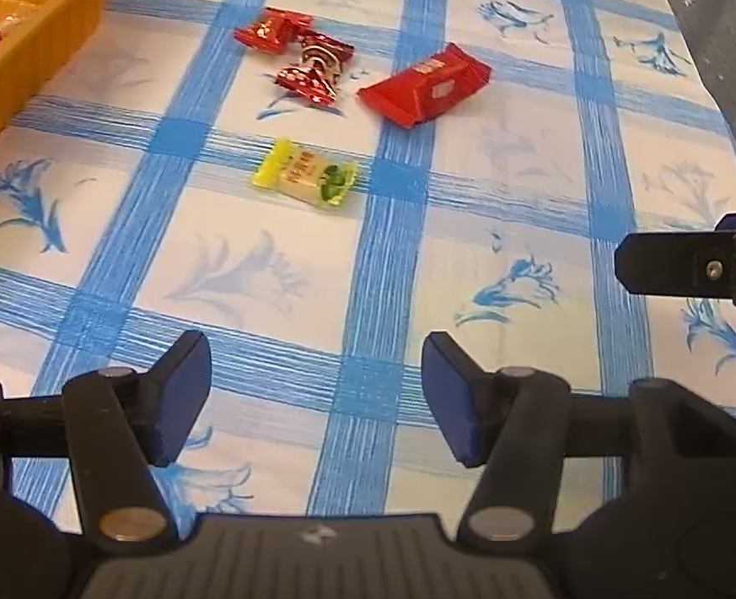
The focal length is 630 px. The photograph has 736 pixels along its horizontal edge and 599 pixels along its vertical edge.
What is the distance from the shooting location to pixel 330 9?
0.37m

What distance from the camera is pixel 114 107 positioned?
309 millimetres

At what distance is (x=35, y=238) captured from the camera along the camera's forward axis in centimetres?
26.2

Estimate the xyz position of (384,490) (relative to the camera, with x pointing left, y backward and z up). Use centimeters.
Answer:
(-0.7, -23.2, -7.3)

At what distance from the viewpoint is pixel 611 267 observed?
11.80 inches

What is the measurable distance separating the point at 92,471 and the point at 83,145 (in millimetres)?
267

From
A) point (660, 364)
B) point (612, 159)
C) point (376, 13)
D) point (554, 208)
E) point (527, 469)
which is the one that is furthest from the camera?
point (376, 13)

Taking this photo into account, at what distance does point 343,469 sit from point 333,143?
16.8cm

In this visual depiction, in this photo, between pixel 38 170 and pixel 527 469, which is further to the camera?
pixel 38 170

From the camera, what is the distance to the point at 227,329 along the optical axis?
0.26 m

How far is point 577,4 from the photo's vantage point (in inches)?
16.49

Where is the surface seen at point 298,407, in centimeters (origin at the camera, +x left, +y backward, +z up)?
(2.7, -24.4, -4.3)

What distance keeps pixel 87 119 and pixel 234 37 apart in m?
0.10

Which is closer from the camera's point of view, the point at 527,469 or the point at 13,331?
the point at 527,469

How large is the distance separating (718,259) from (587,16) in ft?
1.07

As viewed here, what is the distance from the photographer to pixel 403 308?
273 millimetres

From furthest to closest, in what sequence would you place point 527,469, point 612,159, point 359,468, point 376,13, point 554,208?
point 376,13 > point 612,159 > point 554,208 > point 359,468 > point 527,469

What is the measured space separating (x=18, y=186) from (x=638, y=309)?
31.0cm

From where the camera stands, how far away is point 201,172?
29.5 cm

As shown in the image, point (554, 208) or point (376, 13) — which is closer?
point (554, 208)

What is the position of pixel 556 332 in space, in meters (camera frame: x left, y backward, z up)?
(-0.085, -0.277, -0.017)

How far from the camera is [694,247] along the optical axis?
0.17 meters

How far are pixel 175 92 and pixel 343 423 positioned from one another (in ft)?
0.66
